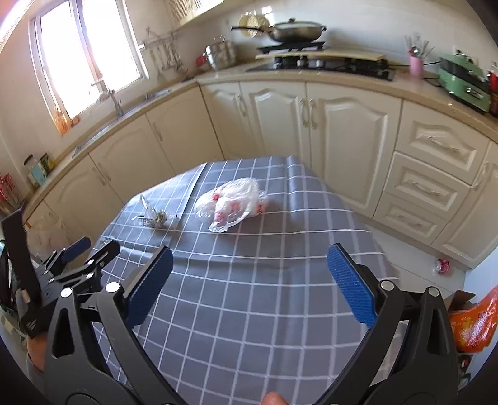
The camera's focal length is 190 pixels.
Question: For a two-finger grasp, how wide is the white plastic bag at <237, 200> (metres)? A rough figure will do.
Answer: 0.10 meters.

